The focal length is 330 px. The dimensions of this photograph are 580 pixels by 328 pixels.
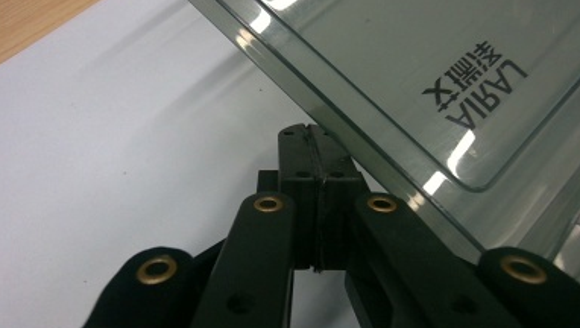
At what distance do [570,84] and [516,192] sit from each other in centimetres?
4.3

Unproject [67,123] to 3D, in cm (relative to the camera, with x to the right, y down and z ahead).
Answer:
(-8.8, -1.6, 12.7)

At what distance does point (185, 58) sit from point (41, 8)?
4.84 inches

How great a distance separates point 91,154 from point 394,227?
0.358 ft

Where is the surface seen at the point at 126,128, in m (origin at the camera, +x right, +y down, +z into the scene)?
(-0.062, -0.014, 0.123)

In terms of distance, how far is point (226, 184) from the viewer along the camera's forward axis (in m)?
0.11

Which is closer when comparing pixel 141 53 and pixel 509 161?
pixel 509 161

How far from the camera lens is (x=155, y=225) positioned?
10.6 cm

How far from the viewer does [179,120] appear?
0.12 m

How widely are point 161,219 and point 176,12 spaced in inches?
3.81

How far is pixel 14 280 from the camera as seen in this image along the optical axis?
4.00 inches

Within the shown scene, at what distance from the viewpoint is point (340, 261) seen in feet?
0.28

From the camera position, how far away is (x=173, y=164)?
115 mm

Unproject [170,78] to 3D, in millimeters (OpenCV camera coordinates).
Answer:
(-48, -35, 132)

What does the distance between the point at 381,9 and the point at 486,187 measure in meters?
0.08

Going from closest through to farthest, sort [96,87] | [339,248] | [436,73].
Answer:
[339,248] → [436,73] → [96,87]

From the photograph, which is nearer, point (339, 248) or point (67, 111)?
point (339, 248)

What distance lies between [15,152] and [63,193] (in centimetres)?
3.0

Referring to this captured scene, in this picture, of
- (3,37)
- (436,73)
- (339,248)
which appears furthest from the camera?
(3,37)

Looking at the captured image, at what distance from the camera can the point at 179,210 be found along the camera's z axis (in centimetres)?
10.8

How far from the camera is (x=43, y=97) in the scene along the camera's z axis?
133 mm

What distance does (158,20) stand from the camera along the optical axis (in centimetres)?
14.7
